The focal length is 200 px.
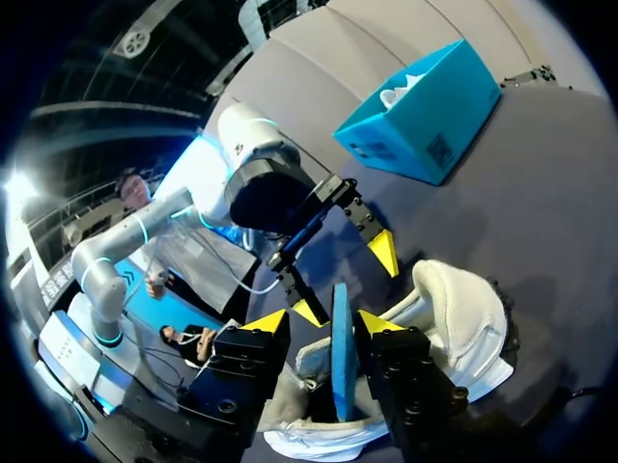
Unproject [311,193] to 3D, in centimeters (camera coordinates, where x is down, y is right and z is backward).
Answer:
(-4.4, -1.2, -20.3)

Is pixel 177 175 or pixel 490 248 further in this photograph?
pixel 177 175

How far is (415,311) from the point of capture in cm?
11.5

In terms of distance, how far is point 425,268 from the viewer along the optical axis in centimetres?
8.5

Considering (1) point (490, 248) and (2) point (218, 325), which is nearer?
(1) point (490, 248)

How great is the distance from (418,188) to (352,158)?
1.635 ft

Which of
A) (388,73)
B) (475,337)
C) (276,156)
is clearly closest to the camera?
(475,337)

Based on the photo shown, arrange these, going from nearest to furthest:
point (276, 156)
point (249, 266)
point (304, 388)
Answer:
point (304, 388)
point (276, 156)
point (249, 266)

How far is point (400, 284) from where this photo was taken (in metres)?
0.241

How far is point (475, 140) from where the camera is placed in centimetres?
24.4

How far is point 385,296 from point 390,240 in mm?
112

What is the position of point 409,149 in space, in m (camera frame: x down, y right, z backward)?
(-0.127, 0.126, -0.257)

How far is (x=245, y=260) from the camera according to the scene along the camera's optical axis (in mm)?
1044

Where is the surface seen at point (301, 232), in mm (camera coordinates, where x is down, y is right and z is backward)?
(-5, -23, -225)

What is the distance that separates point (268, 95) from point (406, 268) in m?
1.807

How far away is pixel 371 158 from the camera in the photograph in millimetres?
458

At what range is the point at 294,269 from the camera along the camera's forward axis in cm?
22.9

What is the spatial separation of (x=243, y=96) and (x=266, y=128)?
5.654 feet

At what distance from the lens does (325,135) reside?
1.607 metres

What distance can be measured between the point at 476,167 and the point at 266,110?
1771 mm

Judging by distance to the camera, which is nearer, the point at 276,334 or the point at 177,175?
the point at 276,334

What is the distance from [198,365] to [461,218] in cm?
232.9

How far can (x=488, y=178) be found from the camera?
196 millimetres
